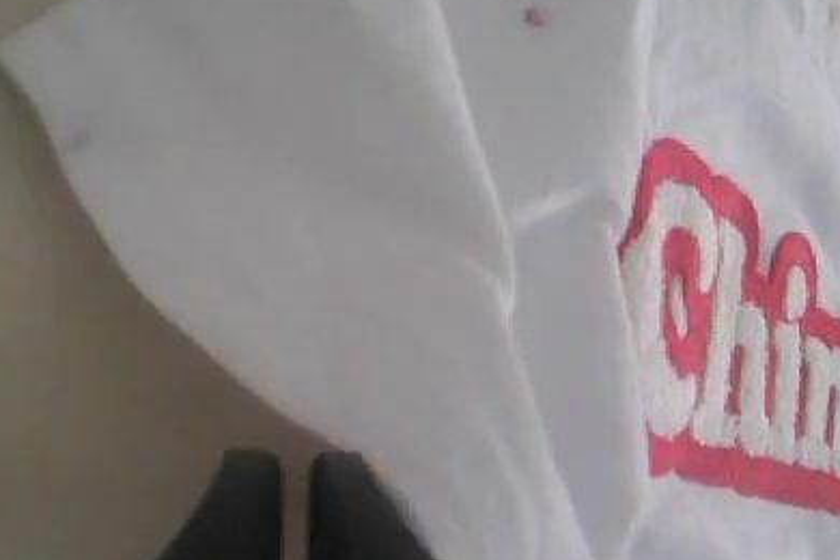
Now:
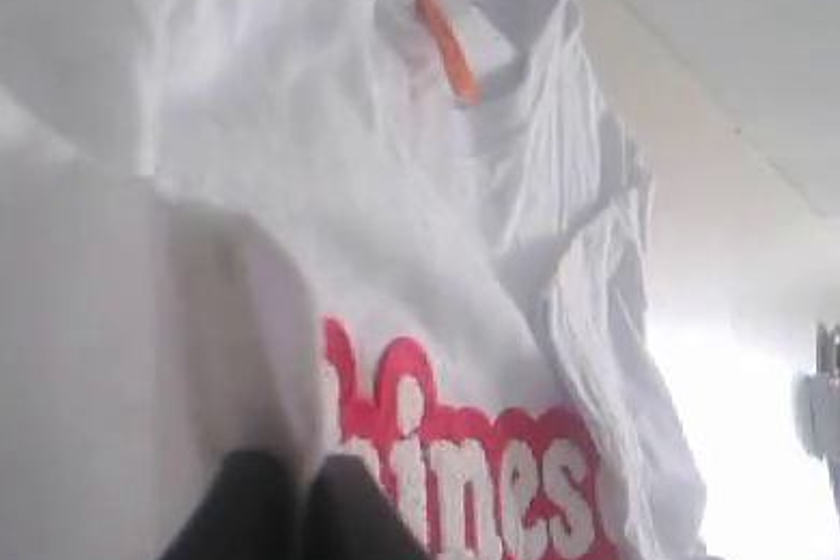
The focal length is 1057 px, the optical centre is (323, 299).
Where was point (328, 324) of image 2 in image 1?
[741, 197]
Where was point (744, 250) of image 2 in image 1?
out of view
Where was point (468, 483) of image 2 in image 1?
[833, 387]
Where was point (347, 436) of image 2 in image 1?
[745, 299]
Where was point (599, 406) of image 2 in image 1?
out of view
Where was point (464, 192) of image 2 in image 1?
out of view
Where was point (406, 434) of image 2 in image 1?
[789, 319]
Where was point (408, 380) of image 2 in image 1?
[797, 272]
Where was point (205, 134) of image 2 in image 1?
[675, 1]
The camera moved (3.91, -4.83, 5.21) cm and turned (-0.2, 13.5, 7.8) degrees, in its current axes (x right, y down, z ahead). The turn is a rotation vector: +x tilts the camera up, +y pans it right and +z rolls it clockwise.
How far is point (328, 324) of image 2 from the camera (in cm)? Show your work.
Same point in image 1: (741, 197)
Lens distortion: small
Without the rotation = (741, 197) rotated by (0.2, -13.5, -7.8) degrees = (457, 163)
Disparity in y = 163 − 324 = -161 px
Pixels from centre = 163 − 299 = -136 px
Depth = (focal length × move down − pixels from centre × move ahead) / disparity = (1057 × (-4.83) − (-136) × 5.21) / (-161) = (-5105.31 − (-708.56)) / (-161) = -4396.75 / (-161) = 27.3 cm
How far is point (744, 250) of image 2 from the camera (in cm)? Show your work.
Same point in image 1: out of view, so can't triangulate
Depth by eye ≈ 85.7 cm
